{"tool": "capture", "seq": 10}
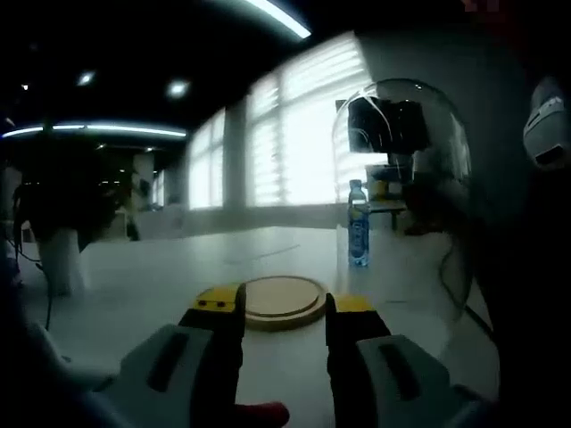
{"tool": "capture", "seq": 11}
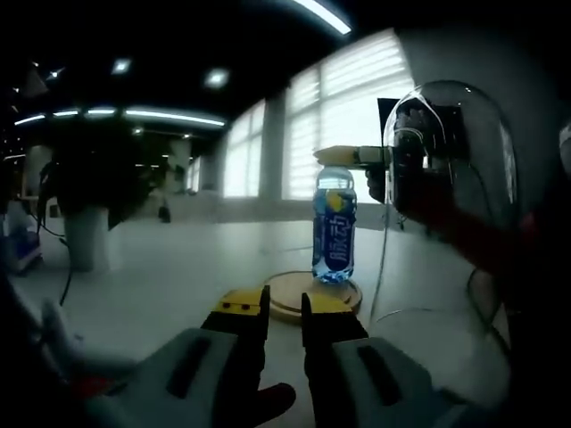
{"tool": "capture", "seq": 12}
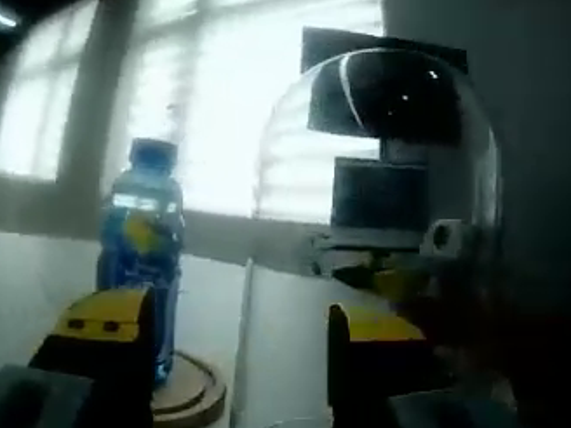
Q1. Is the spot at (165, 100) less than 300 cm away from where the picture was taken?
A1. Yep

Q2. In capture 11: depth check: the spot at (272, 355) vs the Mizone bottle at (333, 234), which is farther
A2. The Mizone bottle at (333, 234) is more distant.

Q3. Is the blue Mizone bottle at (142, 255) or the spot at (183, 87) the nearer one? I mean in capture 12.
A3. That would be the blue Mizone bottle at (142, 255).

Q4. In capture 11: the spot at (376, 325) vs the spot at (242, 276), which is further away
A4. Looks like the spot at (242, 276).

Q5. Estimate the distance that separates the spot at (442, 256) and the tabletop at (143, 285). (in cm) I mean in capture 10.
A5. 73.1 cm or so.

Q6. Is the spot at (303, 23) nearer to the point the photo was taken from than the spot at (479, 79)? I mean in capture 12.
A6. Nope

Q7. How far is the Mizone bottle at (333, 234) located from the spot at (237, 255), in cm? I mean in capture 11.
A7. approx 31.4 cm

